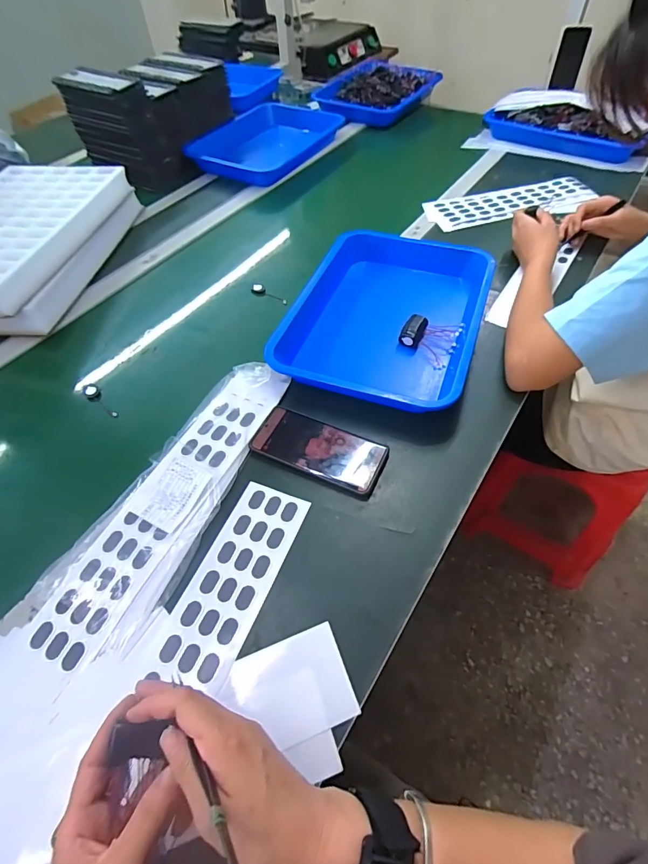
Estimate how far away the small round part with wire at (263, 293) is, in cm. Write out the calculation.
Edge pixels: (250, 289), (287, 301)
Physical span across the line of sight ~ 6.8 cm
Span in the image = sqrt((287 - 250)**2 + (301 - 289)**2) = 39 px
Focal length ~ 430 px
Distance from the camera = focal length * physical span / span in the image = 430 * 6.8 / 39 = 75.0 cm
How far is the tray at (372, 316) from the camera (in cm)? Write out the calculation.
Edge pixels: (270, 336), (463, 387)
Physical span across the line of sight ~ 30.6 cm
Span in the image = sqrt((463 - 270)**2 + (387 - 336)**2) = 200 px
Distance from the camera = focal length * physical span / span in the image = 430 * 30.6 / 200 = 65.8 cm
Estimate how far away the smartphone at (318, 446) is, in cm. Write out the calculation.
Edge pixels: (261, 426), (380, 474)
Physical span across the line of sight ~ 16.0 cm
Span in the image = sqrt((380 - 261)**2 + (474 - 426)**2) = 128 px
Distance from the camera = focal length * physical span / span in the image = 430 * 16.0 / 128 = 53.8 cm
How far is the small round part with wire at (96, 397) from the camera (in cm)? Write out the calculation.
Edge pixels: (84, 385), (117, 418)
Physical span across the line of sight ~ 6.7 cm
Span in the image = sqrt((117 - 84)**2 + (418 - 385)**2) = 47 px
Distance from the camera = focal length * physical span / span in the image = 430 * 6.7 / 47 = 61.3 cm
